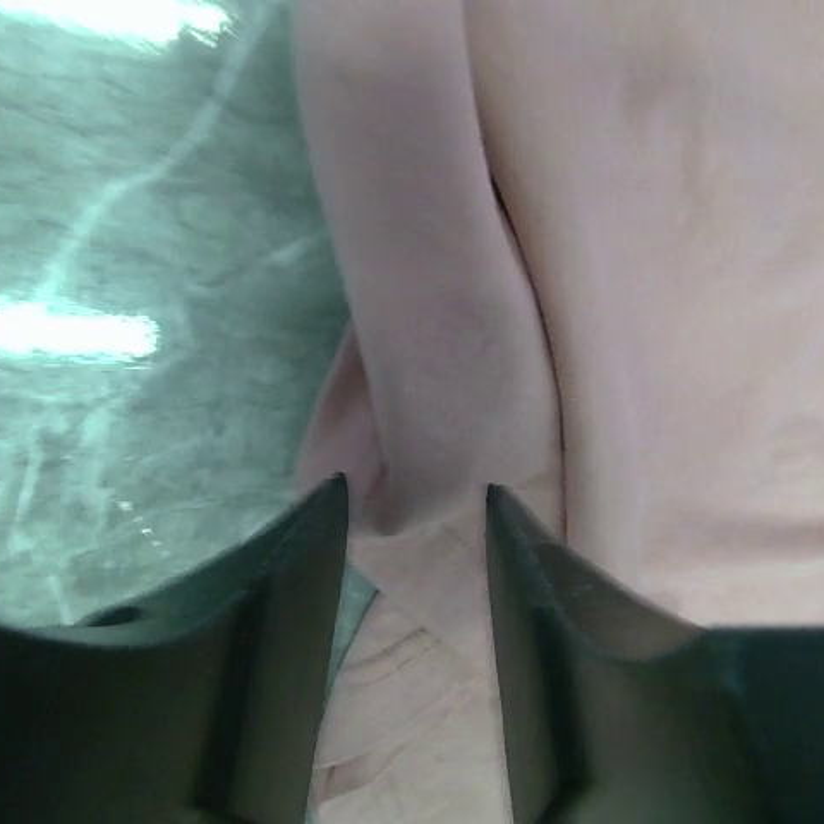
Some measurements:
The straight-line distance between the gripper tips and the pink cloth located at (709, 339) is 10.1 centimeters.
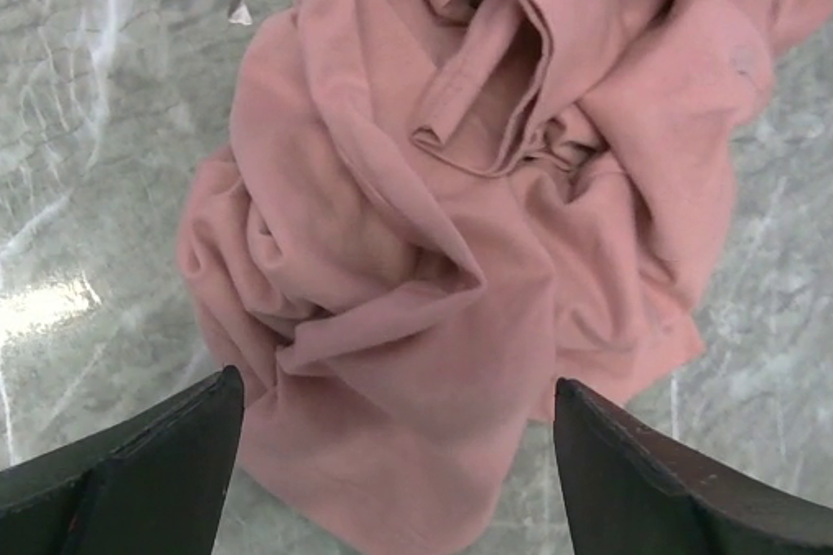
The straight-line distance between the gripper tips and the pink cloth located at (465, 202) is 9.9 centimeters.
